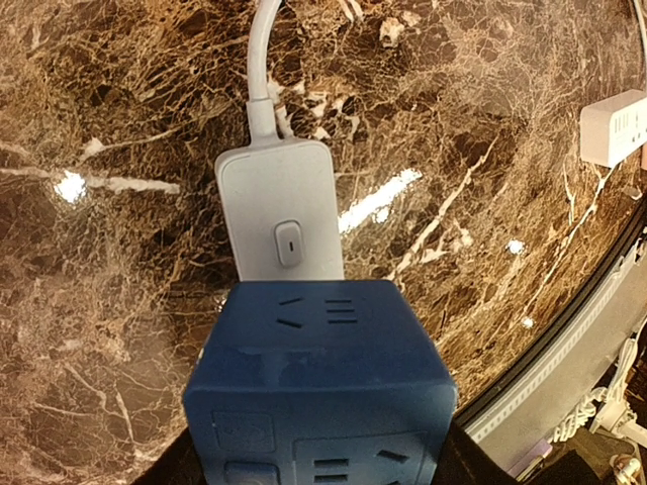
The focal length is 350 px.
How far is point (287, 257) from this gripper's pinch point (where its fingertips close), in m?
0.067

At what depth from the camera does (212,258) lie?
0.510ft

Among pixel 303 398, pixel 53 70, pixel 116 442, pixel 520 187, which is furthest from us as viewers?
pixel 520 187

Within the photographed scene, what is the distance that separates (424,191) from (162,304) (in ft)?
0.490

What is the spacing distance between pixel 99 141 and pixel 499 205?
0.235 m

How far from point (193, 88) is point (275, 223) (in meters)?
0.065

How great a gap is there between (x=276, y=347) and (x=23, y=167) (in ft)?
0.424

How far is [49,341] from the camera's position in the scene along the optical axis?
13.6 cm

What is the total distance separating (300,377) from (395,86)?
144mm

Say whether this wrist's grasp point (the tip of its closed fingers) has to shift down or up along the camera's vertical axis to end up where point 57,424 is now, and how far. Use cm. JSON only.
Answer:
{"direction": "down", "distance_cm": 5.8}

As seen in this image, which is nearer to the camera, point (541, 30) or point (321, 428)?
point (321, 428)

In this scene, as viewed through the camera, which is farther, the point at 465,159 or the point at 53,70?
the point at 465,159

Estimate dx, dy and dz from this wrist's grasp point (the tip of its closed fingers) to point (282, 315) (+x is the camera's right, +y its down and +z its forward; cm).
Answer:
(-1.1, -3.4, 0.0)

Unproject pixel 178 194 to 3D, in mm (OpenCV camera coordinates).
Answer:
(-58, -21, 139)

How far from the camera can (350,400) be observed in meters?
0.064

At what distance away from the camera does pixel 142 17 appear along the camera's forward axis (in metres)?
0.105

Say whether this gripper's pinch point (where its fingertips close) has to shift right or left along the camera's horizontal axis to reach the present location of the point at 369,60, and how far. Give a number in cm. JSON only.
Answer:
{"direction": "right", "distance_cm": 2.3}

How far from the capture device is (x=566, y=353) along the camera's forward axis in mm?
379

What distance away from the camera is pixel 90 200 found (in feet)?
0.409

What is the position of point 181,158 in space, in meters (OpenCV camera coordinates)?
(-0.055, -0.035, 0.134)

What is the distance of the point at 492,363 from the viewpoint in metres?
0.294

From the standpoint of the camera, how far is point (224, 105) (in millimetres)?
132

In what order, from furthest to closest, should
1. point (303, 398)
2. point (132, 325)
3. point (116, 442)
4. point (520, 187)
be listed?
point (520, 187)
point (116, 442)
point (132, 325)
point (303, 398)

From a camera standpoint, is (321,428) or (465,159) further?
(465,159)

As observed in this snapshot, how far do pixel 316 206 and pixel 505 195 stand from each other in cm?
15.4

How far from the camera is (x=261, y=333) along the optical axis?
0.275 feet

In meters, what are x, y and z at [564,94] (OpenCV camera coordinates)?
(0.195, -0.116, 0.204)
